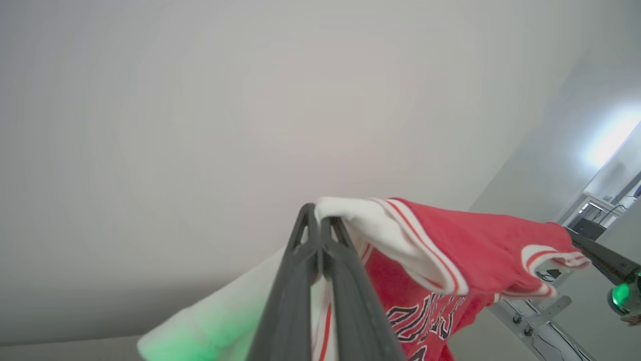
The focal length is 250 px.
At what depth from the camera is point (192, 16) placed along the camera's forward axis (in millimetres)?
238

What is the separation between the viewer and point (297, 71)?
0.294 meters

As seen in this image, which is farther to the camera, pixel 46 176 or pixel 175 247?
pixel 175 247

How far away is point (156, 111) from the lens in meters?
0.264

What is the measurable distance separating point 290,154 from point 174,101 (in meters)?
0.147

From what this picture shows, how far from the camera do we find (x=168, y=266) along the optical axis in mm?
361

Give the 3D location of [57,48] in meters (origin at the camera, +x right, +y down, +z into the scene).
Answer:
(-0.233, -0.109, 0.211)

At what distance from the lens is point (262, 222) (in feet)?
1.251

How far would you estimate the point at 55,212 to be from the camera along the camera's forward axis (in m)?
0.278

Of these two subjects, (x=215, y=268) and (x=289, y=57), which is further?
(x=215, y=268)

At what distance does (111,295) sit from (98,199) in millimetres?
164

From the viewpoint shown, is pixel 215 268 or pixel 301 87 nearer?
pixel 301 87

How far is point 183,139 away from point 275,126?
0.107 metres

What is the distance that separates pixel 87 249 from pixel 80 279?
5.4cm

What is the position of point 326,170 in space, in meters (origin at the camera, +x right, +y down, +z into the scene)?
(0.012, -0.001, 0.372)

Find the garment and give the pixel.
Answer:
[475, 245]

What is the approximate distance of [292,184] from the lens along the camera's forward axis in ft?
1.197

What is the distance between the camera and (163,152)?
0.940ft
